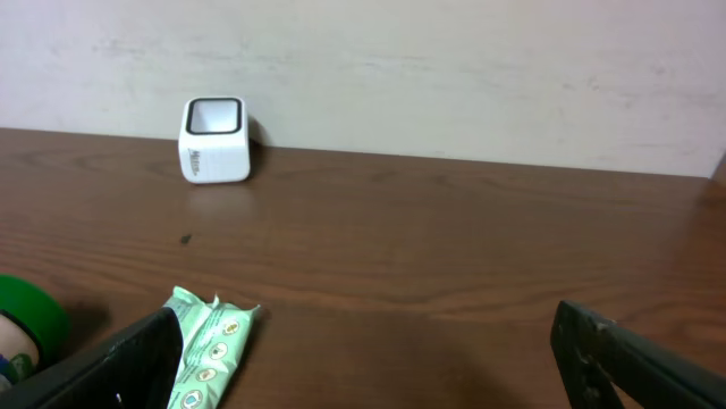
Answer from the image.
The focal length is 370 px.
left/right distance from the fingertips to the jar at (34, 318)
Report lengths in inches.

8 to the left

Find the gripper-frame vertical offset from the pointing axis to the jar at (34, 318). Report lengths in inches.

4 down

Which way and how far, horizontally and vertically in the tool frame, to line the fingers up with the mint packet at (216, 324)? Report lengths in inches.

4 to the left, then 5 down

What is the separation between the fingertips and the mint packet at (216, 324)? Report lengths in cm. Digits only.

21

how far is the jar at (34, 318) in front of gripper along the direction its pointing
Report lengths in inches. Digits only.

4

